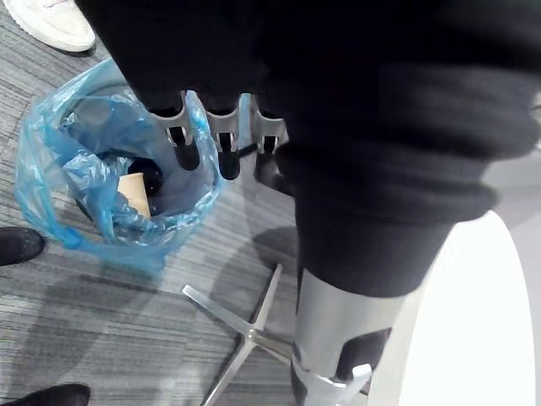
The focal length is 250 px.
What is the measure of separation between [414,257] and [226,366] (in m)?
0.76

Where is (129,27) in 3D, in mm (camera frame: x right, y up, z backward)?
(-37, 46, -64)

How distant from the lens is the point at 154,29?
0.06 metres

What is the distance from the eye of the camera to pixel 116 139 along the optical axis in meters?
0.47

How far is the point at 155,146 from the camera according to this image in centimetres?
53.8

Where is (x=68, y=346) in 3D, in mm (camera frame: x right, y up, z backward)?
(-406, -265, -496)

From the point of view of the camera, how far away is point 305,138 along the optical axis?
68mm

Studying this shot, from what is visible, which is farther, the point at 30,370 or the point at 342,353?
the point at 30,370

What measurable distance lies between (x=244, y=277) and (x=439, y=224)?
0.71m

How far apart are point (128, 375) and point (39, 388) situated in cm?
15.3

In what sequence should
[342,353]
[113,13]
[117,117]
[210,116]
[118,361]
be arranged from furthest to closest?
[118,361] → [117,117] → [210,116] → [342,353] → [113,13]

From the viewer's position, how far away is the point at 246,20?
5.9 cm

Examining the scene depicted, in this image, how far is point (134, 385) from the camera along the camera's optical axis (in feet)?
1.83

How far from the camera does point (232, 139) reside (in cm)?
15.8

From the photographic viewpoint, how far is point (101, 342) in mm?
528

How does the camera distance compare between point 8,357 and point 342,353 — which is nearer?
point 342,353

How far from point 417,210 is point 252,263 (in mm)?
723

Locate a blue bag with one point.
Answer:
(51,211)
